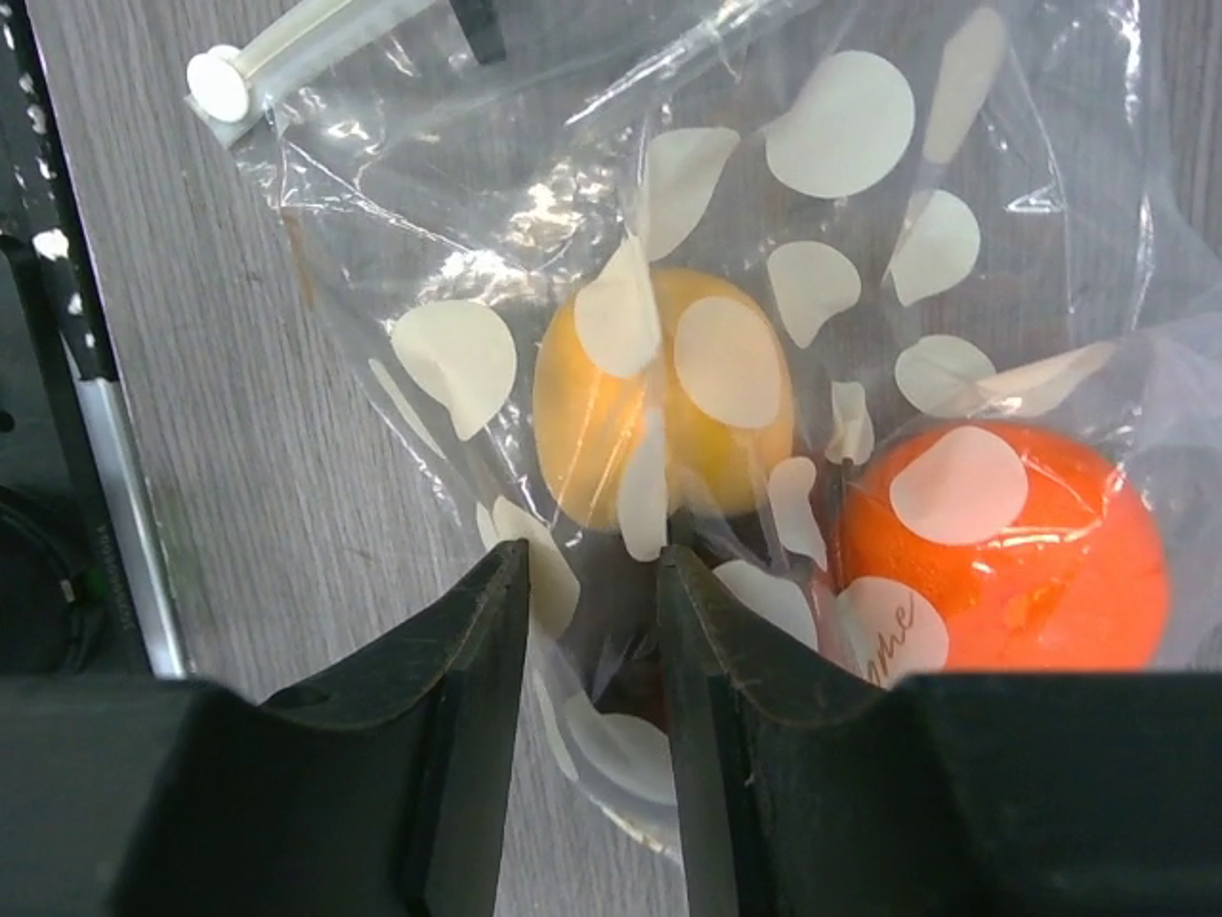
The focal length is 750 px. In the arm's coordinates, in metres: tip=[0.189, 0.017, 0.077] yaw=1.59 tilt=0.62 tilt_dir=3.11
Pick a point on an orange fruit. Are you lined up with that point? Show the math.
Orange fruit: at (1041, 574)
Going straight down, the gripper lands at: (589, 556)
Offset right in the picture ≈ 0.097 m
Offset up in the picture ≈ -0.007 m
Picture right, in the arm's axes = (cos(yaw), sin(yaw)) = (cos(1.59), sin(1.59)) = (-0.019, 1.000)
Picture up, in the arm's axes = (-sin(yaw), cos(yaw)) = (-1.000, -0.019)
Move = offset right · picture right + offset up · picture up = 0.097 · (-0.019, 1.000) + (-0.007) · (-1.000, -0.019) = (0.005, 0.097) m
Target = tip + move = (0.189, 0.017) + (0.005, 0.097) = (0.194, 0.114) m
Length of the move = √(0.005² + 0.097²) = 0.097 m
Lined up (within 0.02 m)? 0.097 ≥ 0.02, so no
